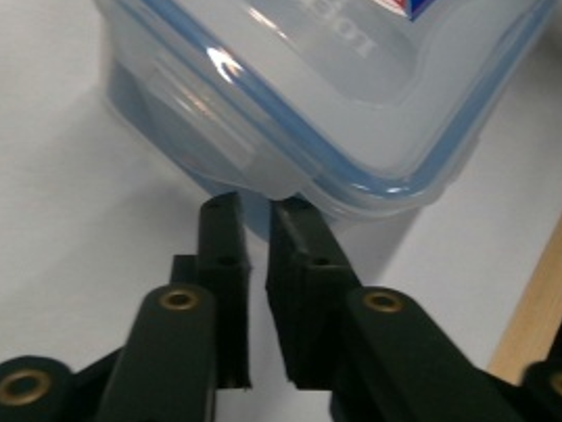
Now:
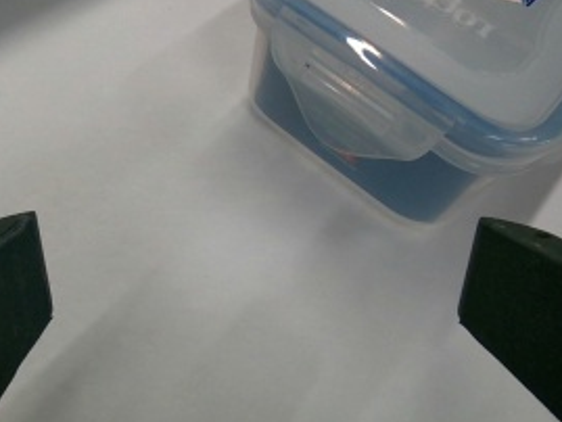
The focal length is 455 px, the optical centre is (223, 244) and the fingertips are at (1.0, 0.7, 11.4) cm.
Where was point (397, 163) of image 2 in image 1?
[262, 197]
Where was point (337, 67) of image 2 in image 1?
[189, 80]
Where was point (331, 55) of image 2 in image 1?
[182, 63]
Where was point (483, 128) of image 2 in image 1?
[352, 175]
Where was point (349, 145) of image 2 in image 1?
[209, 167]
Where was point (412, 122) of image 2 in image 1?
[275, 159]
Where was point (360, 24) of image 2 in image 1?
[222, 26]
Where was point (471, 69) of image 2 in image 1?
[345, 98]
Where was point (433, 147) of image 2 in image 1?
[299, 189]
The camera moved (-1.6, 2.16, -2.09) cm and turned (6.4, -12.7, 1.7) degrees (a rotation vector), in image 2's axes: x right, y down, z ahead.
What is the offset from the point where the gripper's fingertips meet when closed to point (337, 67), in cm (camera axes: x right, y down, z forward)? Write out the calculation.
Same point in image 1: (189, 80)
Lens distortion: small
Corrected for the turn = (189, 80) rotated by (-6.4, 12.7, -1.7) degrees = (286, 134)
Parallax in y = 134 - 67 = 67 px
Pixels from centre = 134 - 244 = -110 px
Depth = (focal length * move down - pixels from centre * move ahead) / parallax = (455 * 2.16 - (-110) * (-2.09)) / 67 = (982.8 - 229.9) / 67 = 752.9 / 67 = 11.2 cm
Right of the camera = (x - centre x) * depth / focal length = (337 - 223) * 11.2 / 455 = 2.8 cm
Down from the camera = (y - centre y) * depth / focal length = (67 - 244) * 11.2 / 455 = -4.4 cm
From the fingertips = (right, down, depth) - fingertips = (2.8, -4.4, 11.2) - (1.0, 0.7, 11.4) = (1.8, -5.1, -0.2) cm
Is that point where the fingertips would close? no
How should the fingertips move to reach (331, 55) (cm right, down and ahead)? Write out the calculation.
Same point in image 1: (182, 63)
Lens distortion: small
Corrected for the turn = (182, 63) rotated by (-6.4, 12.7, -1.7) degrees = (279, 119)
Parallax in y = 119 - 55 = 64 px
Pixels from centre = 119 - 244 = -125 px
Depth = (focal length * move down - pixels from centre * move ahead) / parallax = (455 * 2.16 - (-125) * (-2.09)) / 64 = (982.8 - 261.25) / 64 = 721.55 / 64 = 11.3 cm
Right of the camera = (x - centre x) * depth / focal length = (331 - 223) * 11.3 / 455 = 2.7 cm
Down from the camera = (y - centre y) * depth / focal length = (55 - 244) * 11.3 / 455 = -4.7 cm
From the fingertips = (right, down, depth) - fingertips = (2.7, -4.7, 11.3) - (1.0, 0.7, 11.4) = (1.7, -5.4, -0.1) cm
Is that point where the fingertips would close? no
